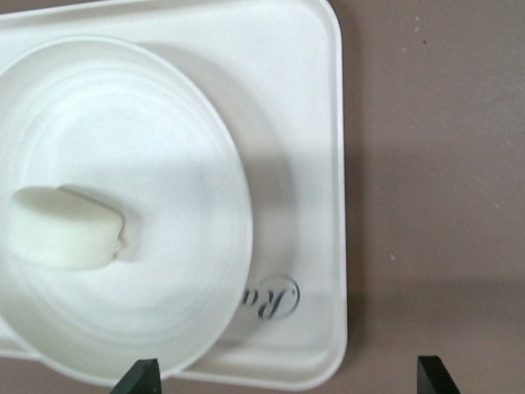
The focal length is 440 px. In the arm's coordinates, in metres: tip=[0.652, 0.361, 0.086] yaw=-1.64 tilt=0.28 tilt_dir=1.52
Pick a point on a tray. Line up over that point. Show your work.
Tray: pixel (256, 43)
Where the gripper would land: (337, 296)
Offset right in the picture ≈ -0.045 m
Offset up in the picture ≈ 0.138 m
Picture right, in the arm's axes = (cos(yaw), sin(yaw)) = (cos(-1.64), sin(-1.64)) = (-0.069, -0.998)
Picture up, in the arm's axes = (-sin(yaw), cos(yaw)) = (0.998, -0.069)
Move = offset right * picture right + offset up * picture up = -0.045 * (-0.069, -0.998) + 0.138 * (0.998, -0.069) = (0.141, 0.035) m
Target = tip + move = (0.652, 0.361) + (0.141, 0.035) = (0.793, 0.396) m
Length of the move = sqrt(0.141^2 + 0.035^2) = 0.145 m
Lined up already (within 0.02 m)? 0.145 >= 0.02, so no
